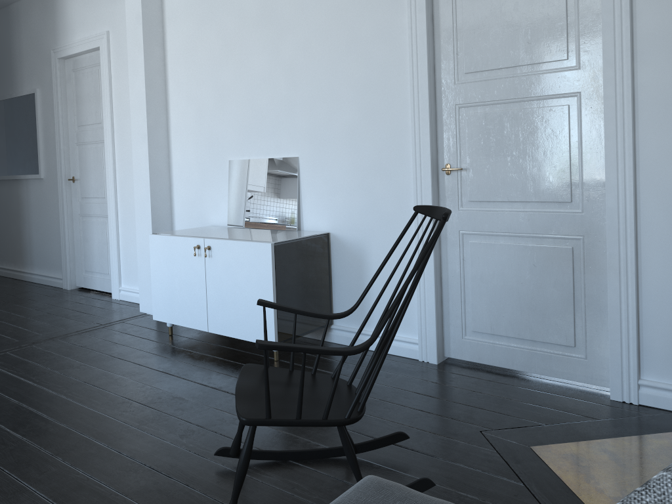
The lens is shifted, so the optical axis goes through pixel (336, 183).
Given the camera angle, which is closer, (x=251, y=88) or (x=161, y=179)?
(x=251, y=88)

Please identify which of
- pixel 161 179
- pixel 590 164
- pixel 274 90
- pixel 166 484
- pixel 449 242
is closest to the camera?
pixel 166 484

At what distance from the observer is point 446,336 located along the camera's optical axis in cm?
338

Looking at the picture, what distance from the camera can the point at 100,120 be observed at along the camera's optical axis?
5.54 metres

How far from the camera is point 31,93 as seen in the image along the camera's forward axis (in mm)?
6195

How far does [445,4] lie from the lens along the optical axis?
10.8 feet

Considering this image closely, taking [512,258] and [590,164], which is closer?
[590,164]

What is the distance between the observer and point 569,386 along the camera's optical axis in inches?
116

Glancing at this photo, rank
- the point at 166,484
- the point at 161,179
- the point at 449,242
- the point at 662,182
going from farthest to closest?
the point at 161,179
the point at 449,242
the point at 662,182
the point at 166,484

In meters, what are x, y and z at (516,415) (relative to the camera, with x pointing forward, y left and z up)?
(2.63, -0.82, -1.06)

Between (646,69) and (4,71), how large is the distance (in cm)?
661

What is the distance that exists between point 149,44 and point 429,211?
3.34 metres

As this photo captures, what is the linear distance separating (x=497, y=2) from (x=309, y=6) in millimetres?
1284

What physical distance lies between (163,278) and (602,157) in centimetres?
289

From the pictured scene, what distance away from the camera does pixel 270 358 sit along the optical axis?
3548 millimetres

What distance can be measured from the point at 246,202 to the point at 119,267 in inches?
73.1

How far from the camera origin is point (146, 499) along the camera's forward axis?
207 cm

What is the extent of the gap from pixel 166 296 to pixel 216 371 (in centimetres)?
87

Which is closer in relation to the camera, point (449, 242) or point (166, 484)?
point (166, 484)

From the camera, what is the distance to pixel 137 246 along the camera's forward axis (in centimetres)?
482

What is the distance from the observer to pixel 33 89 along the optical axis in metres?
6.16

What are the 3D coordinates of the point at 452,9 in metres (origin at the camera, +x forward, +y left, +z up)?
(3.27, -0.66, 0.98)

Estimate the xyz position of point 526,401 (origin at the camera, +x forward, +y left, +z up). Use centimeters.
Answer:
(279, -92, -105)
